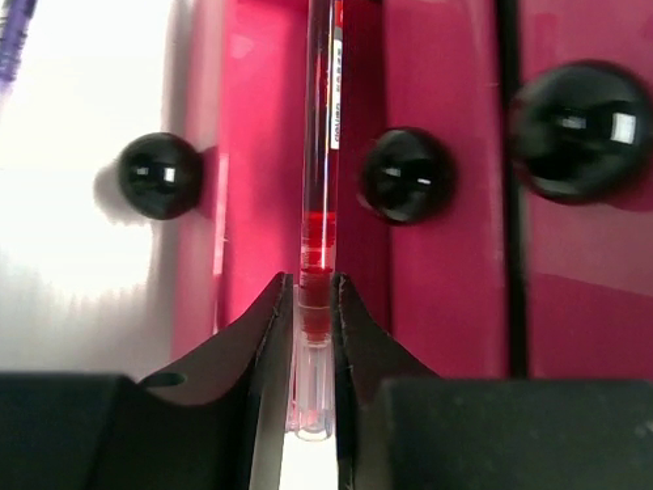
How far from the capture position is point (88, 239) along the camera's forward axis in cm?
19.8

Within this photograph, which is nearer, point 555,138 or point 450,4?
point 555,138

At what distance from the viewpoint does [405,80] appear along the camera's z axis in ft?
0.581

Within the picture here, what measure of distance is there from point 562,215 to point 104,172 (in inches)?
6.53

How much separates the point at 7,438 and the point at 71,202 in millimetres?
184

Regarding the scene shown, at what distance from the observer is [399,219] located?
155 millimetres

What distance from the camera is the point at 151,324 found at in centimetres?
20.9

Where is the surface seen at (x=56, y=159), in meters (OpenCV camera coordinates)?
(-0.102, -0.033, 0.194)

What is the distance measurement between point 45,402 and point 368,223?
0.622 feet

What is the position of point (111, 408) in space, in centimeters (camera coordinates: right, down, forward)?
(-1.5, 1.1, 3.6)

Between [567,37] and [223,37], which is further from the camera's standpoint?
[223,37]

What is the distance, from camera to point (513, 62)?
0.137 meters

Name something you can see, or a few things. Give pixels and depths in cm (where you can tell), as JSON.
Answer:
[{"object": "red pen", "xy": [323, 104], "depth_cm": 13.2}, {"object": "lowest drawer", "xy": [230, 104]}]

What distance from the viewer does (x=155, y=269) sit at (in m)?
0.210

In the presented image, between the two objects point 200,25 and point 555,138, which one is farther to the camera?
point 200,25

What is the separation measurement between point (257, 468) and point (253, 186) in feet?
0.504

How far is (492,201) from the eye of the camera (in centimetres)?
14.2

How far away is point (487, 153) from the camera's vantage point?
5.62 inches
